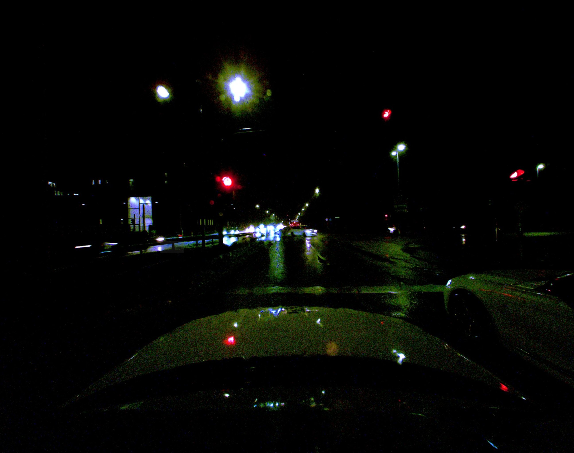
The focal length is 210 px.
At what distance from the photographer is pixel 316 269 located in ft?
24.6

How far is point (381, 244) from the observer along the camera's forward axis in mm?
15551

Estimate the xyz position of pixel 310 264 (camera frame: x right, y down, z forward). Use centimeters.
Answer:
(78, 153, 850)

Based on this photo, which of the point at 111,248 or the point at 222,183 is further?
the point at 111,248

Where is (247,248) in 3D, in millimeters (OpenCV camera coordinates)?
(-2512, 1303, 12420)

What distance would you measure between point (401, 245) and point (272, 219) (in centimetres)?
2974

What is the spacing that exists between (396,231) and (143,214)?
115 feet

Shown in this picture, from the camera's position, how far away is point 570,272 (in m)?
1.91

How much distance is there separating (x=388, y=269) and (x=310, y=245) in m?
9.00

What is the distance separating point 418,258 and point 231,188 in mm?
8362

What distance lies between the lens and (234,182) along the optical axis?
889cm

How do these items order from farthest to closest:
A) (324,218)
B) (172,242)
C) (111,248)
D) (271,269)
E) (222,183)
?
(324,218) → (172,242) → (111,248) → (222,183) → (271,269)

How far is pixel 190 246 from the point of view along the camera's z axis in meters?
14.4

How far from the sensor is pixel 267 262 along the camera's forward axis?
9.21 meters

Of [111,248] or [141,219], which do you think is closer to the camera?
[111,248]

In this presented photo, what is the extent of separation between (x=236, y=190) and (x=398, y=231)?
2853 cm

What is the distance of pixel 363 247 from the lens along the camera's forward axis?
545 inches

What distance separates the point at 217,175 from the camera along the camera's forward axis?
8.84 metres

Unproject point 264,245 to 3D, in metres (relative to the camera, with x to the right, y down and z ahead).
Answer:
(-1.87, 1.39, 14.96)

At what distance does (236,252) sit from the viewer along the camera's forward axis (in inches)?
423

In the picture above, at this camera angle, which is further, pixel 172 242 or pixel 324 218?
pixel 324 218

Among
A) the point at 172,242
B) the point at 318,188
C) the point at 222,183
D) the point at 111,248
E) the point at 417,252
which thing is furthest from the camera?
the point at 318,188

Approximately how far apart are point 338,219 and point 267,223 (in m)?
15.2
